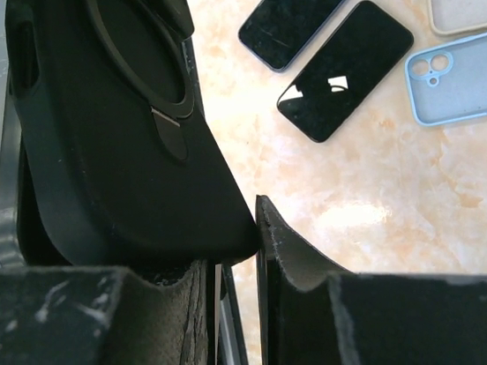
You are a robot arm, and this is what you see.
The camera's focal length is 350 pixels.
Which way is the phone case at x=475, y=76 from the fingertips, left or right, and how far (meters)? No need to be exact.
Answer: Right by 0.22 m.
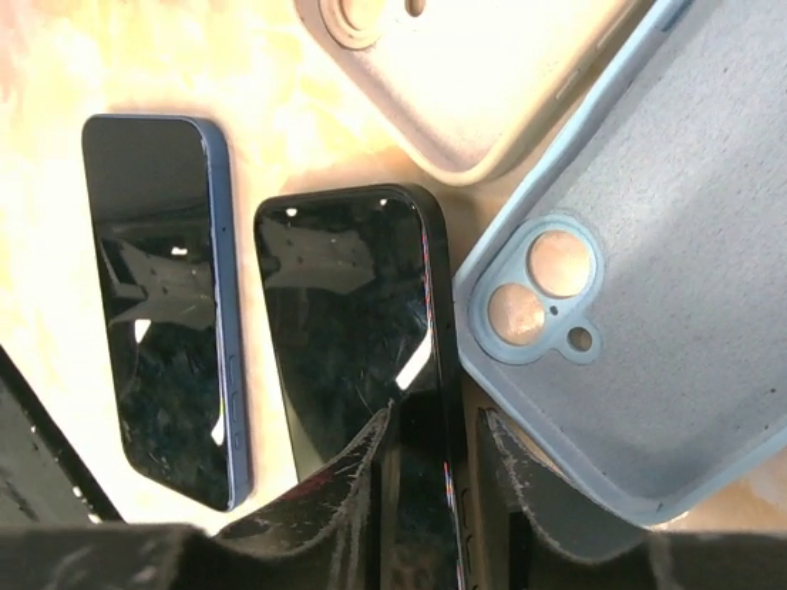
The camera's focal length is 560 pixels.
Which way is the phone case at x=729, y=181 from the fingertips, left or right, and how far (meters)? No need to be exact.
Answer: Right by 0.06 m.
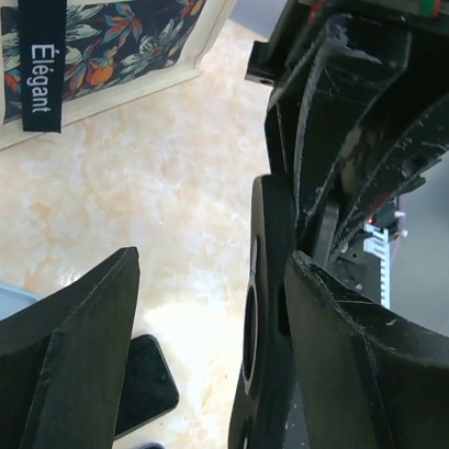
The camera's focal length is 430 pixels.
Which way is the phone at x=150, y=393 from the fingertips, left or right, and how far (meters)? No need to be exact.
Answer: Left by 0.05 m.
